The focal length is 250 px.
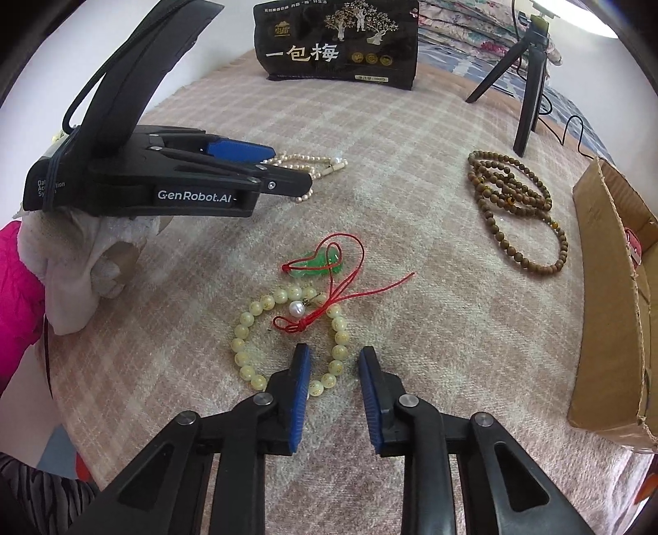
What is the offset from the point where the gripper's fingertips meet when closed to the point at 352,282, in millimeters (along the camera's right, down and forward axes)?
(10, -39, 6)

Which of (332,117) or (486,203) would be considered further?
(332,117)

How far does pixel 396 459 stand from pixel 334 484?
0.104 ft

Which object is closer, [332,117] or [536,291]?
[536,291]

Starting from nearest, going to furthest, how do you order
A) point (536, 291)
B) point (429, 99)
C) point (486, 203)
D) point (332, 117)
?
point (536, 291), point (486, 203), point (332, 117), point (429, 99)

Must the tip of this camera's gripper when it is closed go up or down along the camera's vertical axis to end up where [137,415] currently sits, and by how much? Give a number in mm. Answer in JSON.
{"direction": "down", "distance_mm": 43}

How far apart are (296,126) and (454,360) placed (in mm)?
235

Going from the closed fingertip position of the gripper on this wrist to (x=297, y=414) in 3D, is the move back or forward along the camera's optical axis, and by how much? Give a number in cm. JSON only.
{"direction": "back", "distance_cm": 5.6}

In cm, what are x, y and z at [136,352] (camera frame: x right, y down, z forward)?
(-12.4, 4.2, 12.3)

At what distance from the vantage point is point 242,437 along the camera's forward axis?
0.058 metres

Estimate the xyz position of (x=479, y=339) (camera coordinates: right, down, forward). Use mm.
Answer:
(81, 29, 118)

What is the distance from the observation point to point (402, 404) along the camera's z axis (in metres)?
0.076

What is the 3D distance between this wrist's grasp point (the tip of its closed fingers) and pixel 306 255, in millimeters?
58

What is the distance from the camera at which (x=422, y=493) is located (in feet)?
0.136

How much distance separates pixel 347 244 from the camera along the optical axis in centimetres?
14.5

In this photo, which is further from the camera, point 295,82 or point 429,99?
point 295,82

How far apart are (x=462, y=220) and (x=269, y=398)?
0.511 ft

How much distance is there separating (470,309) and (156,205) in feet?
0.528

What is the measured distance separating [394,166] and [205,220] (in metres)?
0.147

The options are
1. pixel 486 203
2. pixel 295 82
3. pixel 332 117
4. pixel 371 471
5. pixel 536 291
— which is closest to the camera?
pixel 371 471

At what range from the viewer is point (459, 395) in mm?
107

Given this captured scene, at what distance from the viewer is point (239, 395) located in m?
0.113

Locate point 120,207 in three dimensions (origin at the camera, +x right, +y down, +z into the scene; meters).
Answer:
(-0.083, -0.031, 0.070)

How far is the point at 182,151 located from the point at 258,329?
0.099 meters

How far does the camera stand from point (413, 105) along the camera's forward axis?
0.760 ft

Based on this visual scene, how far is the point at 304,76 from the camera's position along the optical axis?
279 mm

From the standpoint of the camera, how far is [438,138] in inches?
7.77
